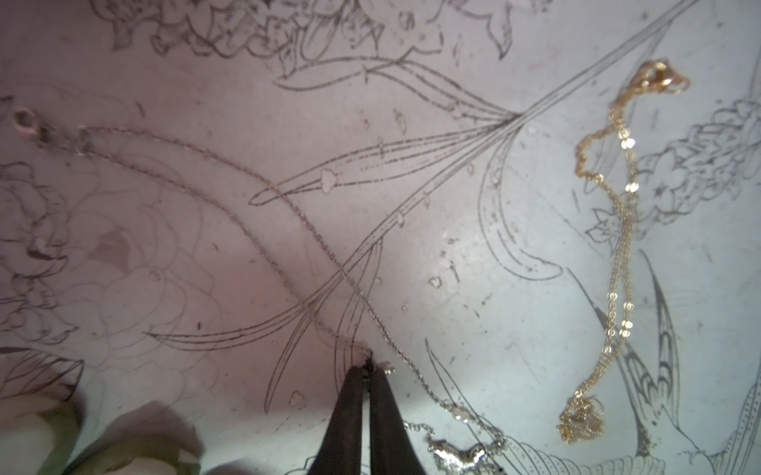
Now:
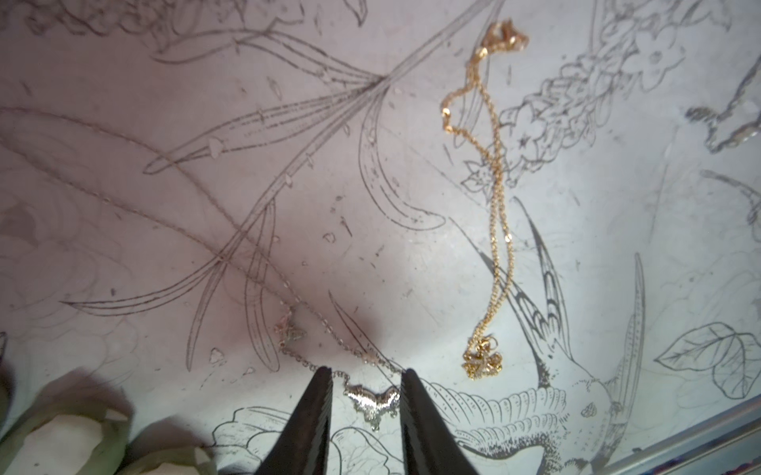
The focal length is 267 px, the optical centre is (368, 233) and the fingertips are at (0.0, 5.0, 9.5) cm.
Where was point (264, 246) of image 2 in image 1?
[364, 288]
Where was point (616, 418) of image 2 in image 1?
out of view
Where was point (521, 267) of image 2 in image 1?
[637, 326]
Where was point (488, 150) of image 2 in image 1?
[620, 198]
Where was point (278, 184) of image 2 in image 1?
[389, 222]
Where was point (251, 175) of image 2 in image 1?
[361, 212]
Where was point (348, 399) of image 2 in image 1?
[431, 455]
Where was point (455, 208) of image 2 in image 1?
[575, 259]
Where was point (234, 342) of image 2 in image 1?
[316, 387]
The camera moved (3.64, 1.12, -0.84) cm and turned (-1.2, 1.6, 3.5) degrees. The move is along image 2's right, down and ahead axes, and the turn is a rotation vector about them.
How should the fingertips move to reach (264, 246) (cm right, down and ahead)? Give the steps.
Same point in image 1: (364, 288)
Lens distortion: small
Without the rotation = (364, 288) rotated by (1.2, -1.6, -3.5) degrees = (360, 283)
Disparity in x = 360 − 264 = 96 px
Pixels from centre = 360 − 368 = -8 px
Depth = (focal length × move right − pixels from centre × move ahead) / disparity = (267 × 3.64 − (-8) × (-0.84)) / 96 = (971.88 − 6.72) / 96 = 965.16 / 96 = 10.1 cm
Right of the camera = (x − centre x) × depth / focal length = (264 − 368) × 10.1 / 267 = -3.9 cm
Down from the camera = (y − centre y) × depth / focal length = (246 − 233) × 10.1 / 267 = 0.5 cm
Offset = (right, down, depth) − fingertips = (-3.9, 0.5, 10.1) − (0.0, 5.0, 9.5) = (-3.9, -4.5, 0.6) cm
If I closed now, would that point be between the fingertips? no
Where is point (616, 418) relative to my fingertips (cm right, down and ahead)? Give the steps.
Same point in image 1: out of view, so can't triangulate
Estimated depth ≈ 14.1 cm
Right of the camera ≈ 13.2 cm
Down from the camera ≈ 9.2 cm
Offset = (right, down, depth) − fingertips = (13.2, 9.2, 14.1) − (0.0, 5.0, 9.5) = (13.2, 4.2, 4.6) cm
If I closed now, would that point be between the fingertips? no
